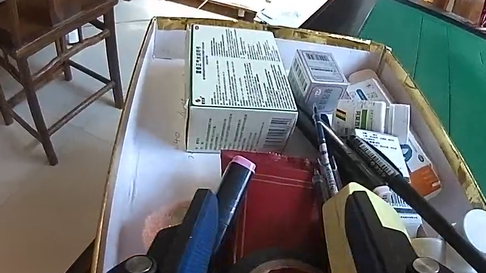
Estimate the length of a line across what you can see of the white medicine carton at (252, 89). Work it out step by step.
True span ≈ 6.8 cm
Edges: (188, 88), (290, 90)
Span in pixels = sqrt((290 - 188)^2 + (90 - 88)^2) = 102 px
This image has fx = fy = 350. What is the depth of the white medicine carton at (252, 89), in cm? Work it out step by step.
Depth = focal length * true span / span in pixels = 350 * 6.8 / 102 = 23.3 cm
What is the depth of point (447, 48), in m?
0.498
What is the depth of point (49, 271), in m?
0.787
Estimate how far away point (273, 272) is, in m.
0.133
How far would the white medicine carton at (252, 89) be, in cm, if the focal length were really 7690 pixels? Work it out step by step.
Depth = focal length * true span / span in pixels = 7690 * 6.8 / 102 = 512.7 cm
